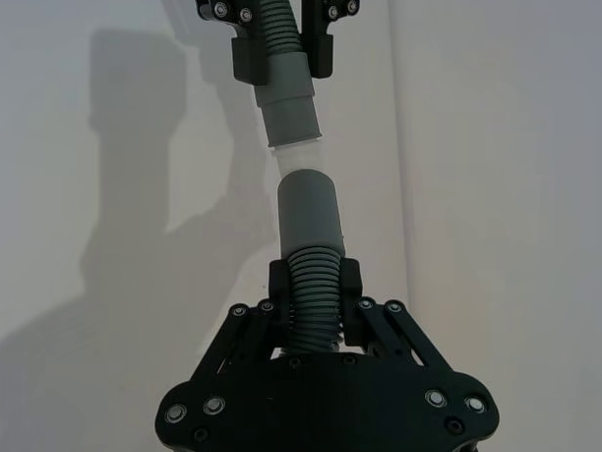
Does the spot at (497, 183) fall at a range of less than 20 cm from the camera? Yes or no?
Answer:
no
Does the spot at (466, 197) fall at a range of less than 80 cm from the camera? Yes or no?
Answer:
yes
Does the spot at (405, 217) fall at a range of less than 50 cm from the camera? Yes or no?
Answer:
yes
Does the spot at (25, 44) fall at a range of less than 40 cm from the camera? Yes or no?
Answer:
yes
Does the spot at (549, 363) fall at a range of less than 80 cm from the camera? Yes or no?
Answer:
yes
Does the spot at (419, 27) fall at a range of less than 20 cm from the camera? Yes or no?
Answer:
no
